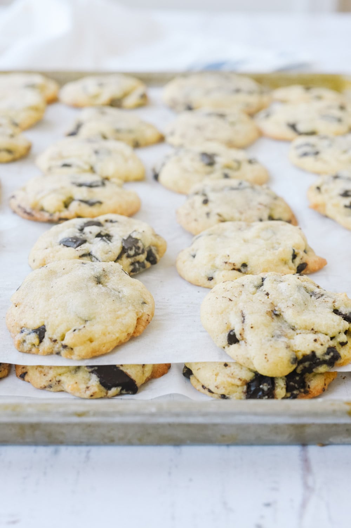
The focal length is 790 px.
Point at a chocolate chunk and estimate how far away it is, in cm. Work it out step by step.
Location: (114, 378)
Opposite edges: (87, 366), (137, 389)
Size in the image = sqrt((137 - 87)**2 + (389 - 366)**2) = 55 px
True size ~ 2.7 cm
Distance = focal length * true size / size in the image = 790 * 2.7 / 55 = 38.8 cm
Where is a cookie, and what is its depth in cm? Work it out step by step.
Location: (91, 378)
Opposite edges: (18, 377), (166, 373)
Size in the image = sqrt((166 - 18)**2 + (377 - 373)**2) = 148 px
True size ~ 7.3 cm
Distance = focal length * true size / size in the image = 790 * 7.3 / 148 = 39.0 cm
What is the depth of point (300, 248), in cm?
47.3
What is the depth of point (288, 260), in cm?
46.2
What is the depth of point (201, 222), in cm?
51.0
